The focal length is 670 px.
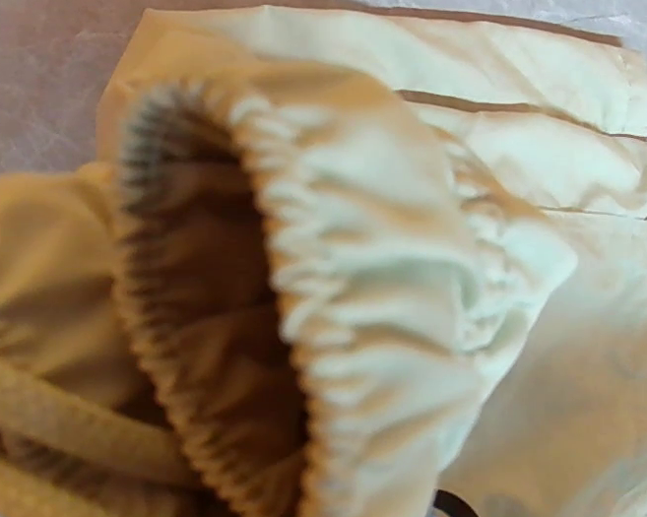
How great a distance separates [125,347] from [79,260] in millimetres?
10

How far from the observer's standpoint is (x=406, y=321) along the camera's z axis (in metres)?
0.065

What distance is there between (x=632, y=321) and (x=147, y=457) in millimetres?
315

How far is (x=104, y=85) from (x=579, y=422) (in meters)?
0.268

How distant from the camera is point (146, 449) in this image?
61mm

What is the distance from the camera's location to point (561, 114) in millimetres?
298

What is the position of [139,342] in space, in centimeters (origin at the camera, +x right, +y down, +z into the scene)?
(-1.8, 0.8, 6.3)

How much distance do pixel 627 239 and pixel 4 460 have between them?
0.322 meters

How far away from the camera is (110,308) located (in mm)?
65

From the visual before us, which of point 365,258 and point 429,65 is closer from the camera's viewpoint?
point 365,258

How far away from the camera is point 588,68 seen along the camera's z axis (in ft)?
0.986

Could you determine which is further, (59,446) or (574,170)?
(574,170)

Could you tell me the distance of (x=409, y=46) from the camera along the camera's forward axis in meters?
0.261

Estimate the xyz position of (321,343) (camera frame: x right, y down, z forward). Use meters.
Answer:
(0.000, 0.008, 0.059)

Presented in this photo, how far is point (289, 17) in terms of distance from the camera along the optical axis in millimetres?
250

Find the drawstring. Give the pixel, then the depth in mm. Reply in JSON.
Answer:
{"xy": [1, 357], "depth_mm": 58}

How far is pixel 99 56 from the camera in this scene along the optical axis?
232mm

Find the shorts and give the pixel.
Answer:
(493,151)
